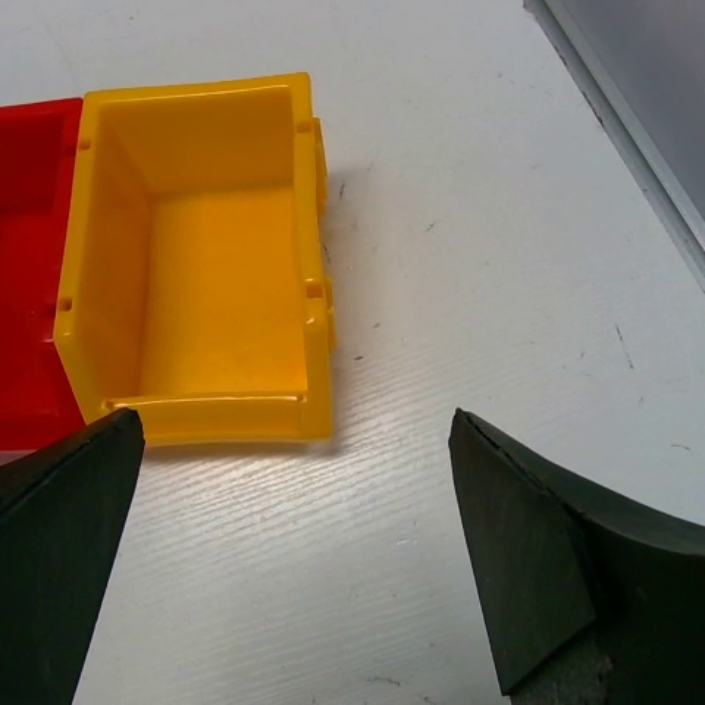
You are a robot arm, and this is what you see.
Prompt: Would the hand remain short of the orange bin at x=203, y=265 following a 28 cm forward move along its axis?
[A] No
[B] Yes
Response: A

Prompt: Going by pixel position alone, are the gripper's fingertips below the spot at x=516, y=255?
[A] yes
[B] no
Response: A

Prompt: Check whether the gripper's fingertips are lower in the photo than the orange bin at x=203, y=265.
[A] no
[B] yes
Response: B

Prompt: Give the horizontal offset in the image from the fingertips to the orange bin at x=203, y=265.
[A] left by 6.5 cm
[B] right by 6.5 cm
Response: A

